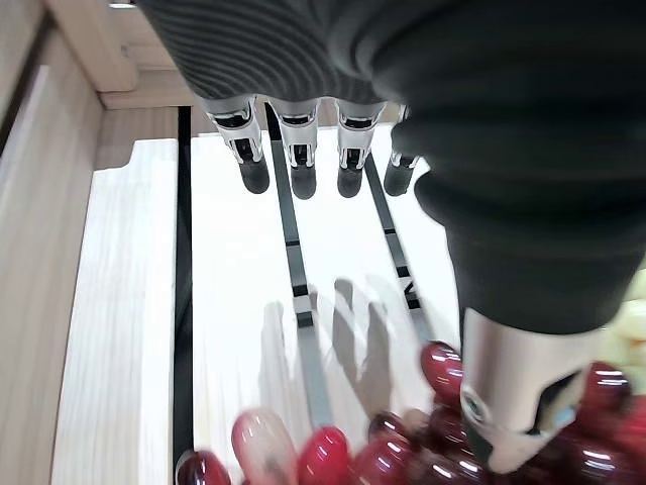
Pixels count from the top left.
**Please determine whether the surface at column 48, row 300 is closer to the camera than the surface at column 120, row 153.**
yep

**Please determine whether the surface at column 405, row 413 is closer to the camera than the surface at column 407, row 148.**
nope

**Please determine whether the surface at column 372, row 24 is closer to the camera than the surface at column 230, row 106.**
yep

